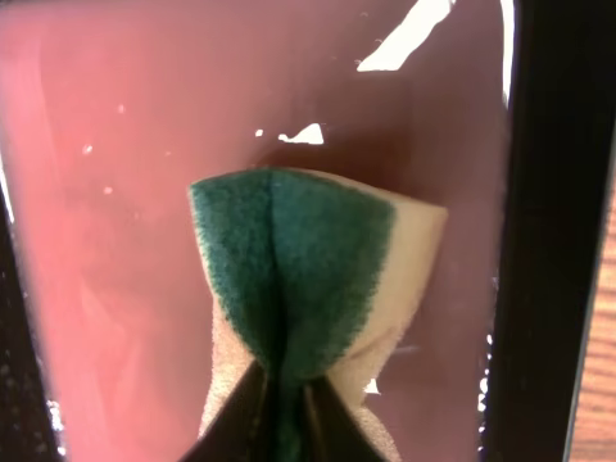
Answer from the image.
Operator: State the lateral offset of the sponge with respect to the gripper tips. Use m. Tell me briefly.
Robot: About 0.011 m to the right.
Operator: Vertically, in the tool's frame, how far is it from the tool tip's line to the sponge in m? Tell me briefly.
Robot: You need 0.024 m up.
Operator: So how far away from us is the sponge in this picture in m? Tell me briefly.
Robot: It's about 0.086 m away.
